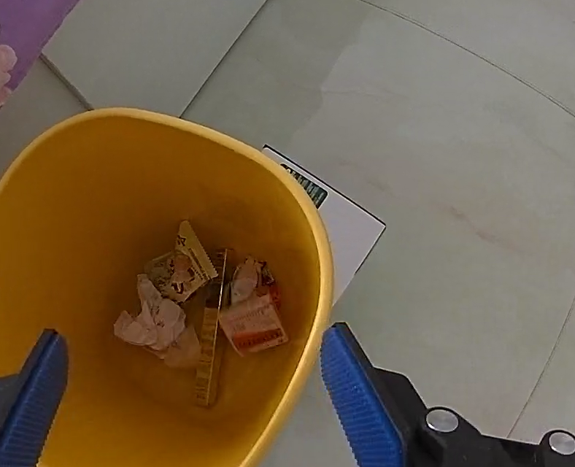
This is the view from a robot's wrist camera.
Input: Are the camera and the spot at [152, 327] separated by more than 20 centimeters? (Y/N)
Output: Y.
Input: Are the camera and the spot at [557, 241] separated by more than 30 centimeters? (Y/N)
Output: Y.
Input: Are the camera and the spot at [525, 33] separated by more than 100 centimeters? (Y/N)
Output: N.
